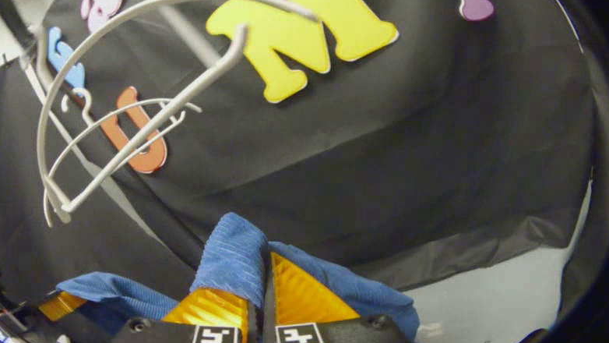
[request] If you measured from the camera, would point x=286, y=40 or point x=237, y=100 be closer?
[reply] point x=286, y=40
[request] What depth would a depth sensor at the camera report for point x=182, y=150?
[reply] 25.9 inches
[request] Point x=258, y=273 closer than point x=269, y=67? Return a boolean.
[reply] true
